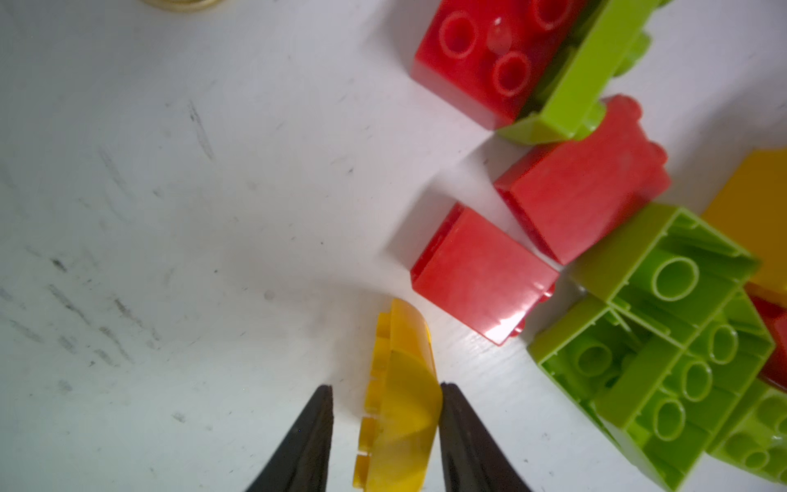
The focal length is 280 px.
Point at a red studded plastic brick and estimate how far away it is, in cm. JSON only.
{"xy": [476, 274], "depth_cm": 9.1}
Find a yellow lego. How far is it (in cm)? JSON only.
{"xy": [403, 393], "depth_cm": 8.3}
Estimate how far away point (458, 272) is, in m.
0.09
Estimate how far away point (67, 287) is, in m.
0.11
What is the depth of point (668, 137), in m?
0.09
